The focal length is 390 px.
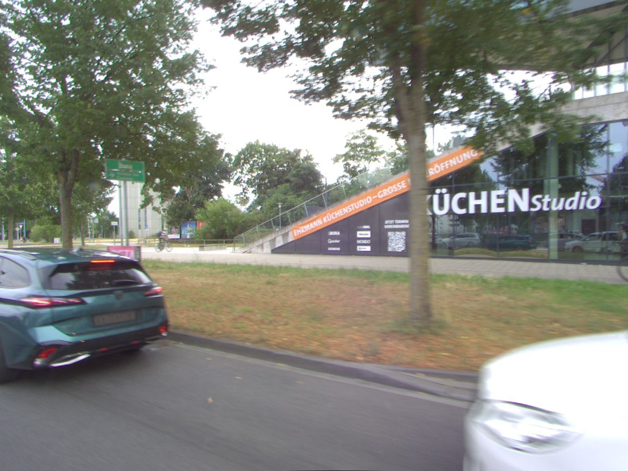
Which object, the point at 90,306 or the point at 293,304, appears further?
the point at 293,304

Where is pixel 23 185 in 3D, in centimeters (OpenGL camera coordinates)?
(-2330, 389, -3232)

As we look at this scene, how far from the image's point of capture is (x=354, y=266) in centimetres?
1622

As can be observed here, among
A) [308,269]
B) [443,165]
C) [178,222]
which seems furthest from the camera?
[178,222]

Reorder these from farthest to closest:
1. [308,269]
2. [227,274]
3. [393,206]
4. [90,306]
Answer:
[393,206], [308,269], [227,274], [90,306]

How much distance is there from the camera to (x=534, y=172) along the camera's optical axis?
87.3 feet

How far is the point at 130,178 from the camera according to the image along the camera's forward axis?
27.3 ft

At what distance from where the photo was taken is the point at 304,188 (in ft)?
194

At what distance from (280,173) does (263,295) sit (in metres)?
59.4

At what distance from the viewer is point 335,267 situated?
15955 mm

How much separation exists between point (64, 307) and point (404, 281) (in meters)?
8.40

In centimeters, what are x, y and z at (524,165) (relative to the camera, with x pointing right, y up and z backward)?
(1473, 472, -2625)

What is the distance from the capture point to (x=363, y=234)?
2114 centimetres

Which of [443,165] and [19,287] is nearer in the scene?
[19,287]

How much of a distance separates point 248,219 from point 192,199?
37.1ft

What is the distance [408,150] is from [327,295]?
14.3 feet

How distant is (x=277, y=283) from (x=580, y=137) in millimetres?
7759

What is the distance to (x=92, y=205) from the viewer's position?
4346 centimetres

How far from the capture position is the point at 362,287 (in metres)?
10.0

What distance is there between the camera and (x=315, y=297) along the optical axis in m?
8.68

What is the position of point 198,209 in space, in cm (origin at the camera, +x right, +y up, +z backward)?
(-1697, 359, -5765)

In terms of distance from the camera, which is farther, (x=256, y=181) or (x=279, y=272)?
(x=256, y=181)

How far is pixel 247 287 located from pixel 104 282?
588 cm
